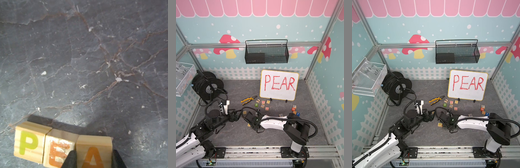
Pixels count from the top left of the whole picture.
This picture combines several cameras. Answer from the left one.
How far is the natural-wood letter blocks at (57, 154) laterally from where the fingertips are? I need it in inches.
Left 1.4 in.
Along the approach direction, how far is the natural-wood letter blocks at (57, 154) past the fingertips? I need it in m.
0.006 m.
